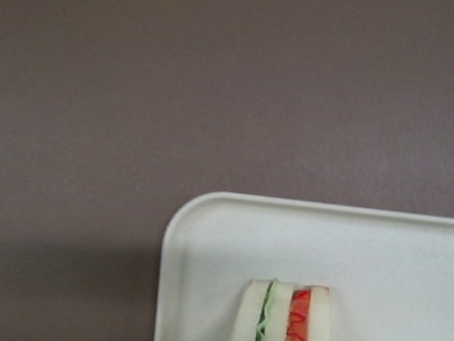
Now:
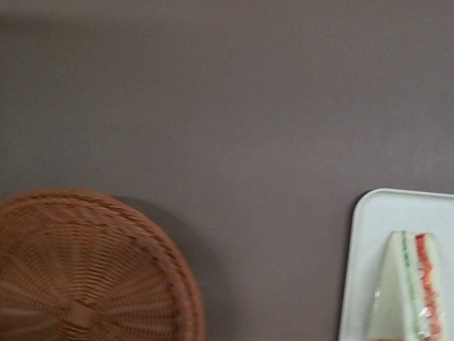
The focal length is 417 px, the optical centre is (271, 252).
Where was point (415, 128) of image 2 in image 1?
[296, 74]
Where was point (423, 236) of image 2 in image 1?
[310, 293]
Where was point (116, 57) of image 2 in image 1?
out of view
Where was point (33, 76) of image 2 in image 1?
out of view
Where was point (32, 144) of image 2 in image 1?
out of view
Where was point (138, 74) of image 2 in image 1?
out of view
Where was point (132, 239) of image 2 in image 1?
out of view
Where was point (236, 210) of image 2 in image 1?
out of view
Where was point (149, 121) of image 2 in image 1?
out of view
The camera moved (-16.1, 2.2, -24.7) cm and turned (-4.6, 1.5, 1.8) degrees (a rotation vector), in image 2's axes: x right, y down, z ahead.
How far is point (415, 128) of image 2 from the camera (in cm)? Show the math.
Same point in image 1: (296, 74)
Lens distortion: small
With the camera's turn undone = (296, 74) rotated by (4.6, -1.5, -1.8) degrees = (279, 33)
Parallax in x = 279 - 415 = -136 px
Pixels from centre = 279 - 271 = 8 px
Depth = (focal length · move right - pixels from centre · move ahead) / parallax = (417 · (-16.1) - 8 · (-24.7)) / (-136) = (-6713.7 - (-197.6)) / (-136) = -6516.1 / (-136) = 47.9 cm
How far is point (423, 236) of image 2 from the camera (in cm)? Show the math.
Same point in image 1: (310, 293)
Lens distortion: small
With the camera's turn undone = (310, 293) rotated by (4.6, -1.5, -1.8) degrees = (300, 258)
Parallax in x = 300 - 423 = -123 px
Pixels from centre = 300 - 271 = 29 px
Depth = (focal length · move right - pixels from centre · move ahead) / parallax = (417 · (-16.1) - 29 · (-24.7)) / (-123) = (-6713.7 - (-716.3)) / (-123) = -5997.4 / (-123) = 48.8 cm
